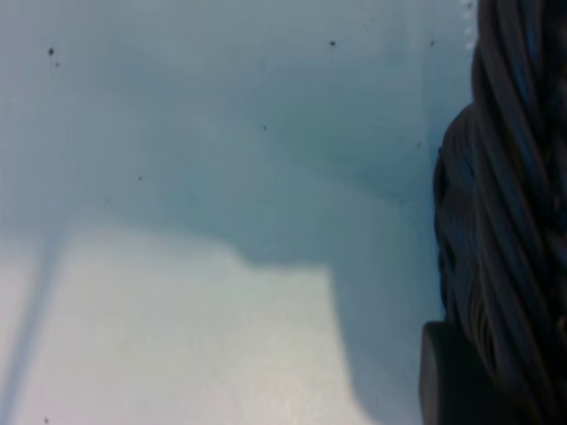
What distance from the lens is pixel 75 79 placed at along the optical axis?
0.476 feet

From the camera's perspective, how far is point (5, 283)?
152mm

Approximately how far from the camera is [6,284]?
0.152 meters

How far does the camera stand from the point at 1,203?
0.148 metres

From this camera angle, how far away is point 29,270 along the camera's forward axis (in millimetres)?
152

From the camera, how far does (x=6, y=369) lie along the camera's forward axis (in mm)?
155

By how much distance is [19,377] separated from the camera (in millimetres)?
156

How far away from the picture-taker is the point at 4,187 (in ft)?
0.484
